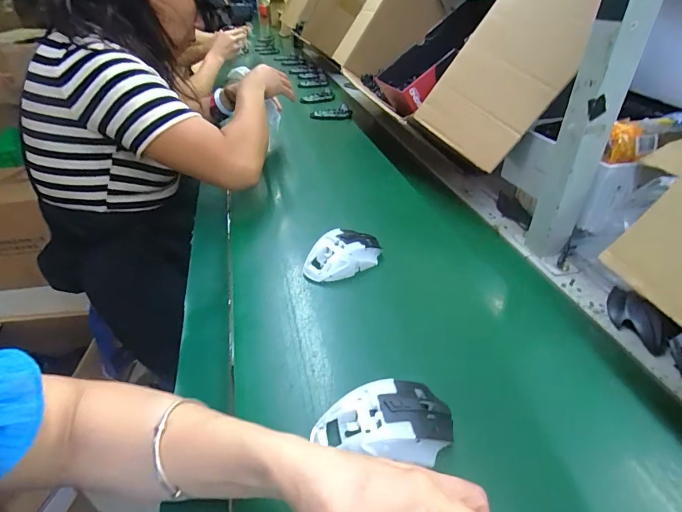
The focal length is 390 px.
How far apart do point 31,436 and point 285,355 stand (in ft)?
0.688

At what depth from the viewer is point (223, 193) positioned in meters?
0.674

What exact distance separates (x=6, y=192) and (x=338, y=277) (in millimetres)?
1725

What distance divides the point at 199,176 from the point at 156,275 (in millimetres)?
262

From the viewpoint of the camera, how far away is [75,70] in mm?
579

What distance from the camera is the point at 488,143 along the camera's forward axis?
56.4cm

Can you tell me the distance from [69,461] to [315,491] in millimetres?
199

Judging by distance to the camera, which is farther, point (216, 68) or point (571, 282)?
point (216, 68)

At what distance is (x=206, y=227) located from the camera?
614mm

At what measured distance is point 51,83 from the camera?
58.4cm

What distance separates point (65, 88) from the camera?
58.6 centimetres

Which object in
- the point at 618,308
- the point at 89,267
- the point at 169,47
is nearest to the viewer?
the point at 618,308

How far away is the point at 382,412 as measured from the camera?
1.028 ft

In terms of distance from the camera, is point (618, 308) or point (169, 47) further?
point (169, 47)

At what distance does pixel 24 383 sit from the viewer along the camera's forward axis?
25.0cm

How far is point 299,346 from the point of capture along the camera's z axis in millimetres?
417

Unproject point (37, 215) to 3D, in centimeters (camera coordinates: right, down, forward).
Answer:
(-120.0, -15.9, 153.0)

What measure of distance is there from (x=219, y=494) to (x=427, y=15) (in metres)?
1.258

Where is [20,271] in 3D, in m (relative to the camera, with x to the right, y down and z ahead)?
(-1.280, 0.061, 1.546)

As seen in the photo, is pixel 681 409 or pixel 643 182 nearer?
pixel 681 409

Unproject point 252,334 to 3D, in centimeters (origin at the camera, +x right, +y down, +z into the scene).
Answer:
(-9.9, 8.8, 43.3)

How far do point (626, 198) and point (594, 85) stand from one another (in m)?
0.157

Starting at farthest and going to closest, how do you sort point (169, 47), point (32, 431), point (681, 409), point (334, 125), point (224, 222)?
point (334, 125) → point (169, 47) → point (224, 222) → point (681, 409) → point (32, 431)
